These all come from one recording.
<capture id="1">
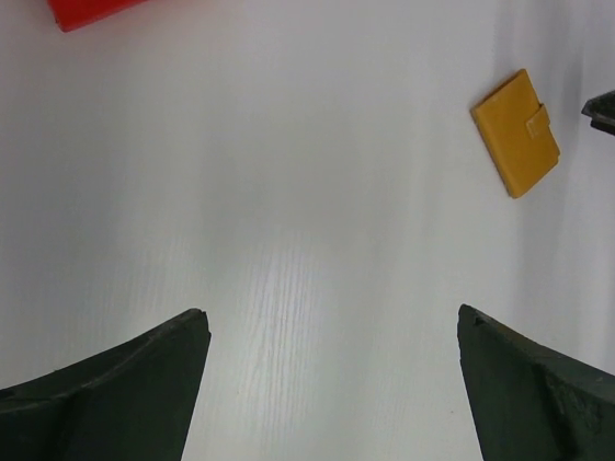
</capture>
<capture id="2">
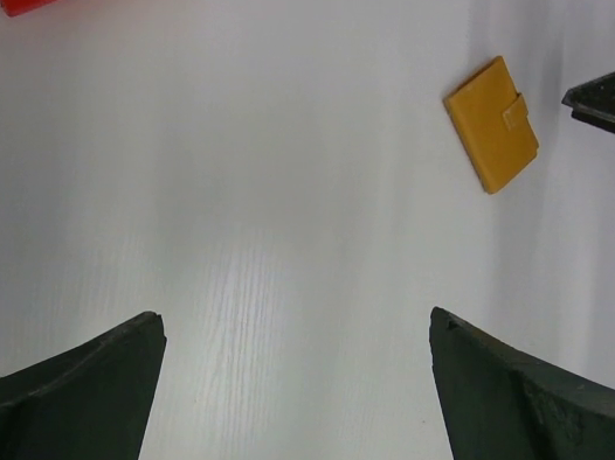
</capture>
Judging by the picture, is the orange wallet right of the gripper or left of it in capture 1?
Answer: Right.
